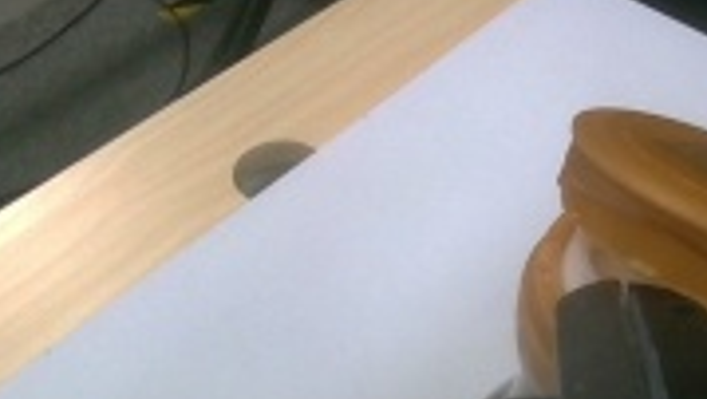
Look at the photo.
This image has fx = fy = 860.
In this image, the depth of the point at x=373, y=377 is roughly 372 mm.
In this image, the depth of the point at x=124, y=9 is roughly 1776 mm.
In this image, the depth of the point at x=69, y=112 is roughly 1583 mm.
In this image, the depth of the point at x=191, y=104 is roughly 537 mm.
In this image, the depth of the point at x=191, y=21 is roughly 1750 mm.
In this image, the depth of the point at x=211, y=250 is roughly 427 mm.
